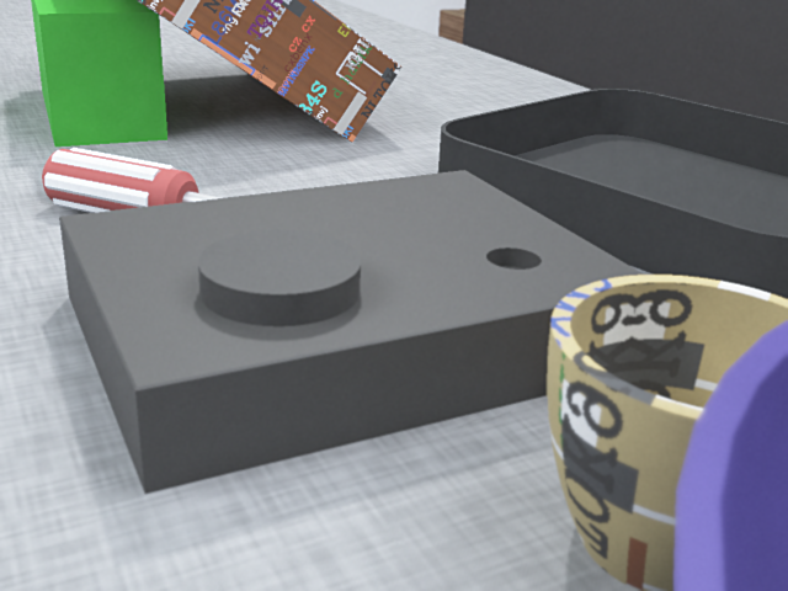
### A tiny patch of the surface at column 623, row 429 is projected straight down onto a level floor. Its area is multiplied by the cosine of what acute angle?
about 87°

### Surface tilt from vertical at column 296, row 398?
about 0°

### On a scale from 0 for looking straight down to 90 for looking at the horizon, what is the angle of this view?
about 64°

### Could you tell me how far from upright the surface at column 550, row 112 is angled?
about 0°

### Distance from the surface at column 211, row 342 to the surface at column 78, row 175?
about 6 in

